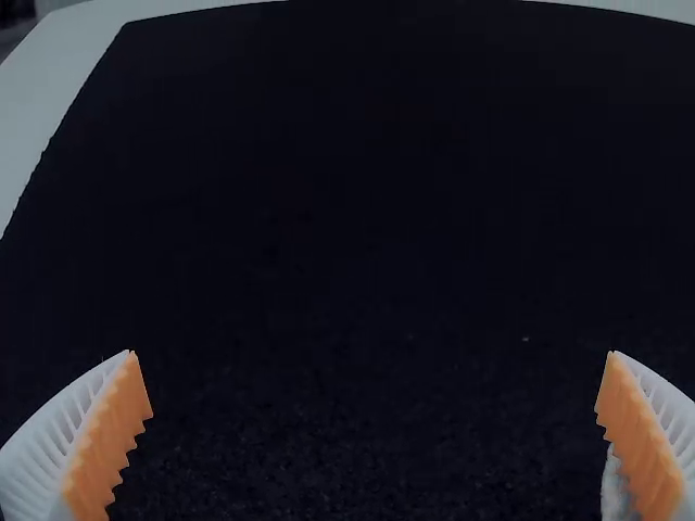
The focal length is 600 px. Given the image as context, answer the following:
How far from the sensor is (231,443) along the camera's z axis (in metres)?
0.244

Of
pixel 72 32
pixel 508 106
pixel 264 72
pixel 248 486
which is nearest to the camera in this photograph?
pixel 248 486

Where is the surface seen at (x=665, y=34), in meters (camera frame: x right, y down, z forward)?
(0.393, -0.326, 0.669)

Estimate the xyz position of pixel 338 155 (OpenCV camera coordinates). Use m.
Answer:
(-0.028, -0.079, 0.402)

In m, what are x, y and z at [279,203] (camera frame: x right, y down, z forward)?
(-0.061, -0.042, 0.363)

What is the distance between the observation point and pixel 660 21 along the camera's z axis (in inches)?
28.23

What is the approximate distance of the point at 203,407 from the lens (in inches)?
10.09

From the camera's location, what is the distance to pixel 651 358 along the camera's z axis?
11.01 inches

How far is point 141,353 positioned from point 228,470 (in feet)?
0.268

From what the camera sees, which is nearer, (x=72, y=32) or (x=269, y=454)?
(x=269, y=454)

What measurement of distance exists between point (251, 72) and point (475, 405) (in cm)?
37.6

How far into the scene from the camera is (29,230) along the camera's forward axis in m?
0.344

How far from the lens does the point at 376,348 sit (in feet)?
0.933

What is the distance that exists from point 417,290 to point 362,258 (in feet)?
0.123

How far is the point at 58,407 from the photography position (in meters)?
0.092

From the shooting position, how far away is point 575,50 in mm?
574

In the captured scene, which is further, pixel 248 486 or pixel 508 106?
pixel 508 106

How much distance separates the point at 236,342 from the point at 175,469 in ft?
0.247

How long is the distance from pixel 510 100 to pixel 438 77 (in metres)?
0.069

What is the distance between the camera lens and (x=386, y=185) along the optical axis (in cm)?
37.8

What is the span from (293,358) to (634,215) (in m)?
0.241

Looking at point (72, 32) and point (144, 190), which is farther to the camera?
point (72, 32)

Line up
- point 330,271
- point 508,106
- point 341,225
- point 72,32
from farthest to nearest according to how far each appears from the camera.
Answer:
1. point 72,32
2. point 508,106
3. point 341,225
4. point 330,271
